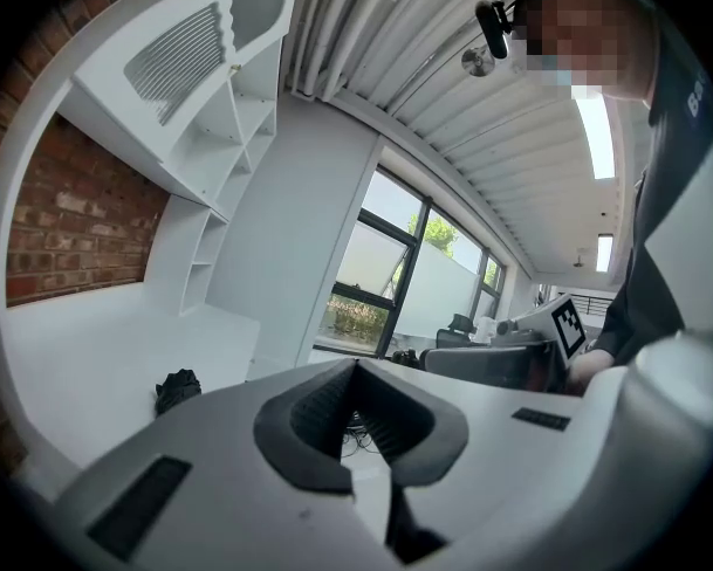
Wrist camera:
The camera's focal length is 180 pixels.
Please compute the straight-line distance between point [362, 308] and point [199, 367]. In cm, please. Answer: ~164 cm.
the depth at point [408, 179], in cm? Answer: ~187 cm.
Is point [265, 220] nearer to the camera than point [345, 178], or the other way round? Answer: Point [265, 220].
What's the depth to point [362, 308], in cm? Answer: ~195 cm.
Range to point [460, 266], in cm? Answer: ~250 cm.
